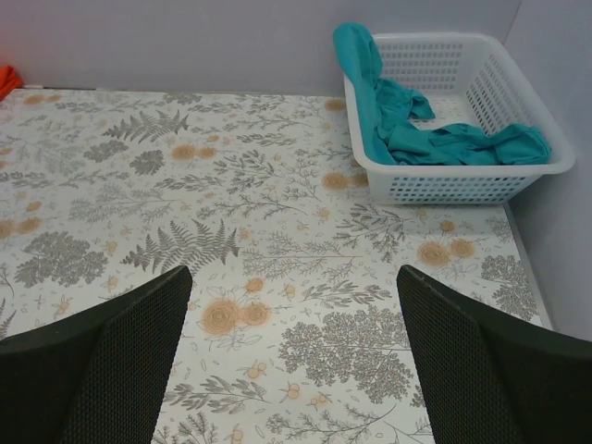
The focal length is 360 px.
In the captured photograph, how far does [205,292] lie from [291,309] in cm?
10.9

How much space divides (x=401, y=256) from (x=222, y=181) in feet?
0.956

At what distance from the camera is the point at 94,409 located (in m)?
0.079

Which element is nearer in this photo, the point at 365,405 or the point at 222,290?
the point at 365,405

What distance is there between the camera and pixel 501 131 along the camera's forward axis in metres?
0.503

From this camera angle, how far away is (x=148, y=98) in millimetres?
723

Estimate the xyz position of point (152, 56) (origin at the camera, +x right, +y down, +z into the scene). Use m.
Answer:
(-0.285, -0.334, 0.712)

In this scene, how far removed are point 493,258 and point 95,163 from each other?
24.64 inches

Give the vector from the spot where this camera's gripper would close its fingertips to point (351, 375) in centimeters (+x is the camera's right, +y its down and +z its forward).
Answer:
(6.0, 13.8, 23.4)

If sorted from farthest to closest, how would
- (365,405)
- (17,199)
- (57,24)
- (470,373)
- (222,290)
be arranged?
(57,24) > (17,199) > (222,290) > (365,405) > (470,373)

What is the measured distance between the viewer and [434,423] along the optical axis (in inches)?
4.30

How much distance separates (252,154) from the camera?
607 mm

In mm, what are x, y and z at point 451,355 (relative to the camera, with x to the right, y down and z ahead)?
(42, 35, 97)

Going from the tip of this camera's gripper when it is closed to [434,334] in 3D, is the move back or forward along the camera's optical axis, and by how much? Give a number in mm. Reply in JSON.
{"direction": "back", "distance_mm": 40}

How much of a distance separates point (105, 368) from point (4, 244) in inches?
21.95

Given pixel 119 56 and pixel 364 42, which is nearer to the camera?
pixel 364 42

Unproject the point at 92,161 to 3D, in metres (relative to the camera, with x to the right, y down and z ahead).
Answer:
(-0.343, -0.109, 0.608)

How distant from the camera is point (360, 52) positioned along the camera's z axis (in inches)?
23.33

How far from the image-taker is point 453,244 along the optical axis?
0.481m

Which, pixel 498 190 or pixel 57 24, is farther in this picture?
pixel 57 24

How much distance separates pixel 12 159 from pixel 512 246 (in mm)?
800

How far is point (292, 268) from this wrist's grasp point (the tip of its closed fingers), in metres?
0.319

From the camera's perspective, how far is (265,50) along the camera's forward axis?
2.226 ft

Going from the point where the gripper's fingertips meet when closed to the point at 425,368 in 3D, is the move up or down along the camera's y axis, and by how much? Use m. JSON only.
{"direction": "down", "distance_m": 0.027}

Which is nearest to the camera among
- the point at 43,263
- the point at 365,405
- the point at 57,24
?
the point at 365,405

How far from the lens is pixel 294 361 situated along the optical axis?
1.291 feet

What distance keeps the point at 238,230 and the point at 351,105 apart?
23.6cm
